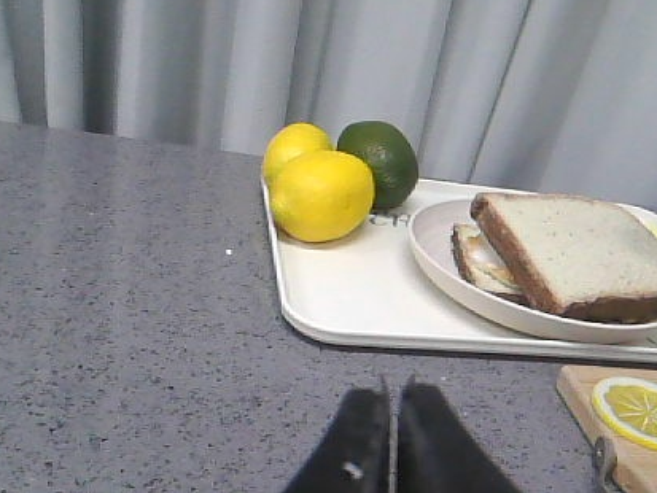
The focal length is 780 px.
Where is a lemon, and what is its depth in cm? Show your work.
Position in the image: (323, 188)
Edge pixels: (269, 196), (373, 196)
Size in pixels = 373 − 269 = 104 px
Real size ≈ 7.4 cm
Depth = focal length × real size ÷ size in pixels = 780 × 7.4 ÷ 104 = 55.5 cm
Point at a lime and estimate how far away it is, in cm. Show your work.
Position in the image: (377, 143)
Edge pixels: (359, 122), (406, 198)
Size in pixels = √((406 − 359)² + (198 − 122)²) = 89 px
Real size ≈ 7.2 cm
Depth = focal length × real size ÷ size in pixels = 780 × 7.2 ÷ 89 = 63.1 cm
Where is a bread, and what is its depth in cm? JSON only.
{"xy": [583, 258], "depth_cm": 51.4}
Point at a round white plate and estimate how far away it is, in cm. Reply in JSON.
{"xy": [430, 228], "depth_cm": 60.8}
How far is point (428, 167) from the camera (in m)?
0.767
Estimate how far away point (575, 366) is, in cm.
45.0
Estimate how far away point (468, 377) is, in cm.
44.6
